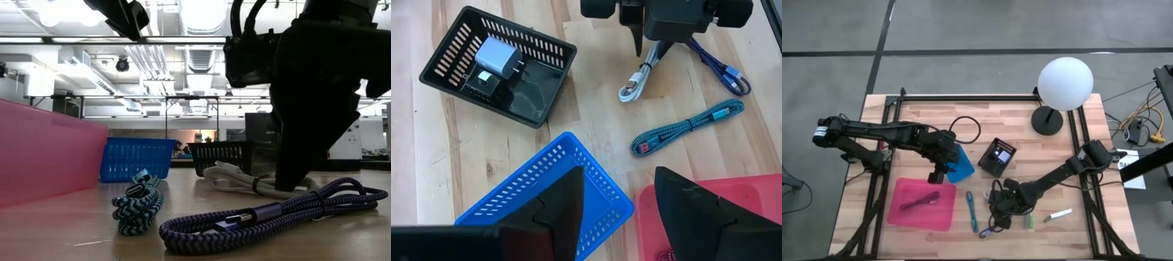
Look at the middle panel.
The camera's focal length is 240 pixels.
* **horizontal and vertical gripper correction for the white charger near x=495, y=57:** left 14.5 centimetres / up 4.5 centimetres
* **the pink bin near x=779, y=197 vert. offset from the tool axis, wrist cam:** down 11.8 centimetres
* **the pink bin near x=779, y=197 lateral position vs fingertips:** right 21.4 centimetres
* **gripper advance to level with the white charger near x=495, y=57:** 22.6 centimetres
